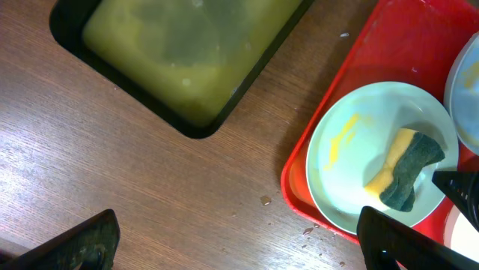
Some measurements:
Q1. How far left or right of the fingertips is the sponge at column 416, row 152? Answer in a sentence.
A1. The off-center distance of the sponge at column 416, row 152 from the gripper centerline is 20.4 cm right.

Q2. Is it a move to the right to line the TCP up with the white plate at column 391, row 105? Answer yes or no.
A2. Yes

Q3. How far away from the viewer does the white plate at column 391, row 105 sit? Answer in a sentence.
A3. Measured from the camera, the white plate at column 391, row 105 is 29.5 cm away.

Q4. What is the distance between the camera and the sponge at column 416, row 152? Answer in a sentence.
A4. From the viewpoint of this photo, the sponge at column 416, row 152 is 27.8 cm away.

